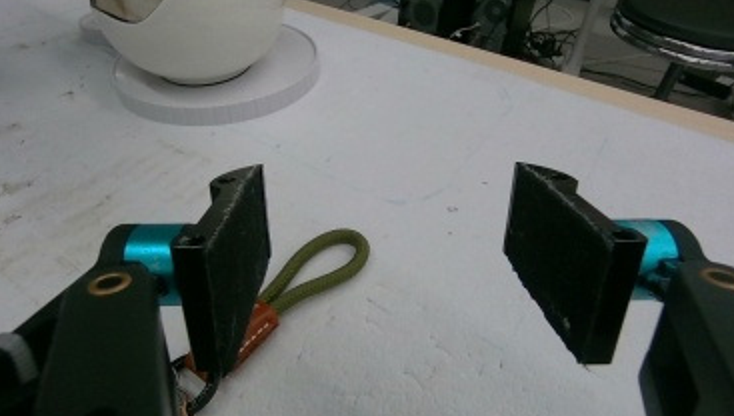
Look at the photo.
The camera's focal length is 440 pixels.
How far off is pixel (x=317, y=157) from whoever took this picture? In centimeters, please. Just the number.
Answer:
28.7
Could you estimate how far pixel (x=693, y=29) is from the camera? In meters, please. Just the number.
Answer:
0.777
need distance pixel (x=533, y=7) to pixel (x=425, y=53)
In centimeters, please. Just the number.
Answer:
157.9
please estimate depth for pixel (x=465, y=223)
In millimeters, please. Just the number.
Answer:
246
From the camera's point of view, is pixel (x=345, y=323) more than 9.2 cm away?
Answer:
Yes.
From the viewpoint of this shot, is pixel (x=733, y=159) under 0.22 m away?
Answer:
No.
